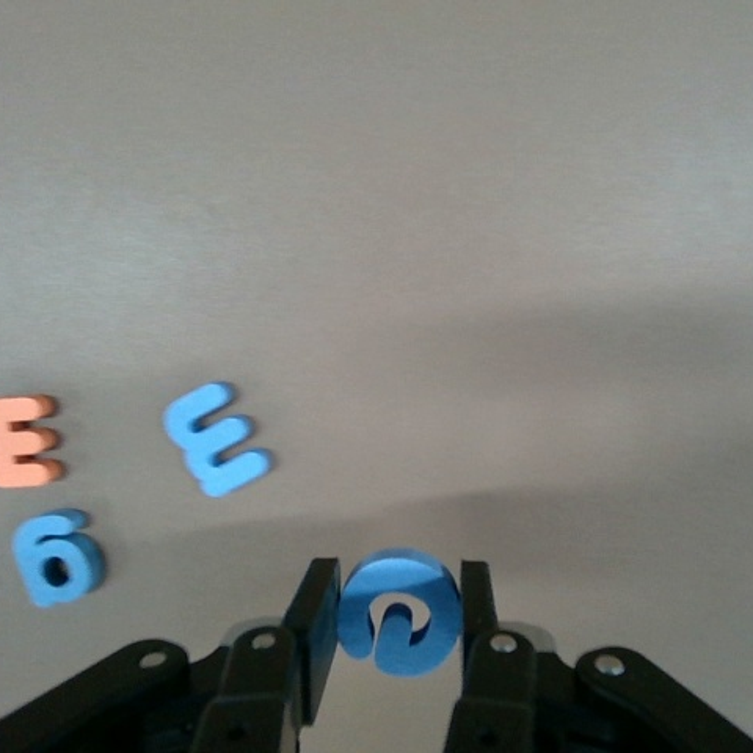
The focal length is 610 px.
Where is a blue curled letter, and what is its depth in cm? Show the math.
Pixel: (408, 651)
Edges: (399, 549), (399, 675)
Size in the image = 675 − 549 = 126 px
Actual size ≈ 3.2 cm
Distance = focal length × actual size ÷ size in the image = 610 × 3.2 ÷ 126 = 15.5 cm
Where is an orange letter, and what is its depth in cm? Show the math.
Pixel: (11, 446)
Edges: (16, 398), (25, 487)
Size in the image = √((25 − 16)² + (487 − 398)²) = 89 px
Actual size ≈ 3.2 cm
Distance = focal length × actual size ÷ size in the image = 610 × 3.2 ÷ 89 = 21.9 cm
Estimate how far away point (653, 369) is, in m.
0.225
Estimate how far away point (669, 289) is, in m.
0.222
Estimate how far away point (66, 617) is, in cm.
22.7
